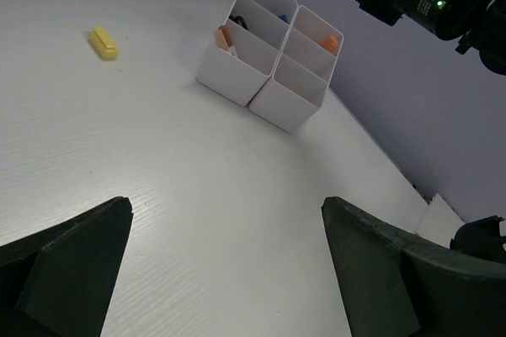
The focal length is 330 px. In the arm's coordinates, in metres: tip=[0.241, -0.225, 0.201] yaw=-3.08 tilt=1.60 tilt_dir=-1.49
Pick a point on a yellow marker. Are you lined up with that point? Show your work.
Yellow marker: pixel (100, 40)
Spot straight below the gripper: (122, 316)
Error right in the picture: about -0.108 m
Error up in the picture: about 0.315 m
Picture right, in the arm's axes = (cos(yaw), sin(yaw)) = (cos(-3.08), sin(-3.08)) = (-0.998, -0.062)
Picture up, in the arm's axes = (-sin(yaw), cos(yaw)) = (0.062, -0.998)
Move = error right * picture right + error up * picture up = -0.108 * (-0.998, -0.062) + 0.315 * (0.062, -0.998) = (0.127, -0.308) m
Goal = tip + move = (0.241, -0.225) + (0.127, -0.308) = (0.368, -0.533) m
Distance to move = sqrt(0.127^2 + (-0.308)^2) = 0.333 m
Lined up (within 0.02 m)? 0.333 >= 0.02, so no
